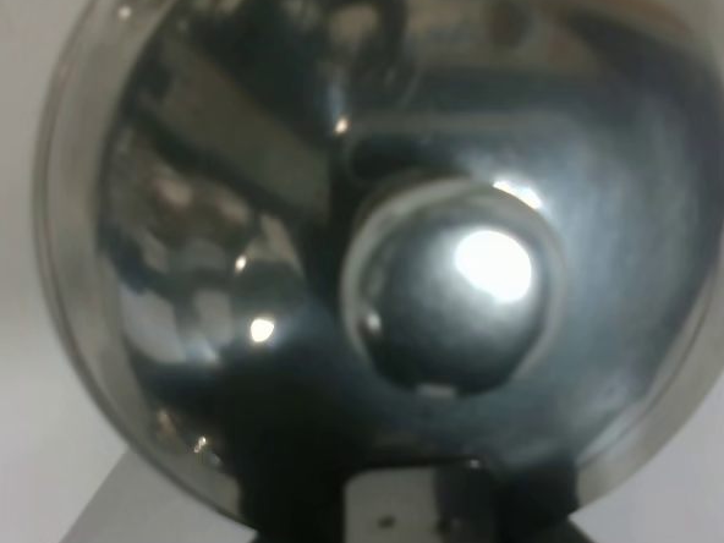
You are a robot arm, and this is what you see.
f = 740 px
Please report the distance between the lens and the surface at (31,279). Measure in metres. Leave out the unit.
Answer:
0.252
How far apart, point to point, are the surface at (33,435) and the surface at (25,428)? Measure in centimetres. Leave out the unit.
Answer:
0.9
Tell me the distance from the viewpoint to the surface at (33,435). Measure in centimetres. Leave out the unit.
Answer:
31.3
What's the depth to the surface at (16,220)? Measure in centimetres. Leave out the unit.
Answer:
23.0
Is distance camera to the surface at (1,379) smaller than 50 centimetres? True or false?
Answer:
true
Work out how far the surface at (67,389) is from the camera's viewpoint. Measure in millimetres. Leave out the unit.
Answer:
309
